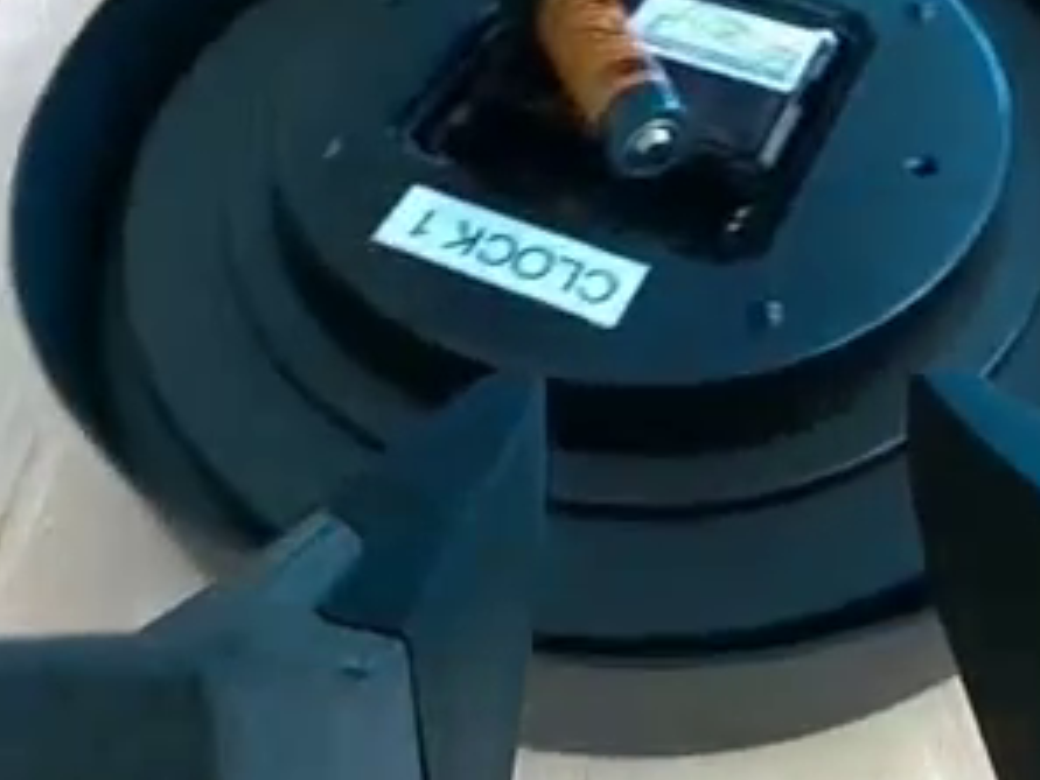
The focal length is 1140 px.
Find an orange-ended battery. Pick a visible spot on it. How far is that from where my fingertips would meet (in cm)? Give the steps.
Where the fingertips would meet: pixel (750, 418), depth: about 10.9 cm
Orange-ended battery: pixel (611, 75), depth: about 17.3 cm
Forward = object depth - fingertip depth = 17.3 - 10.9 = 6.4 cm
Right of the fingertips: about -1.5 cm
Down from the fingertips: about -4.1 cm
Distance = sqrt(forward^2 + right^2 + down^2) = sqrt(6.4^2 + (-1.5)^2 + (-4.1)^2) = 7.7 cm
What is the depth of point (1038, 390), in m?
0.168
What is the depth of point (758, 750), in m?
0.163
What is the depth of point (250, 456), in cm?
16.6
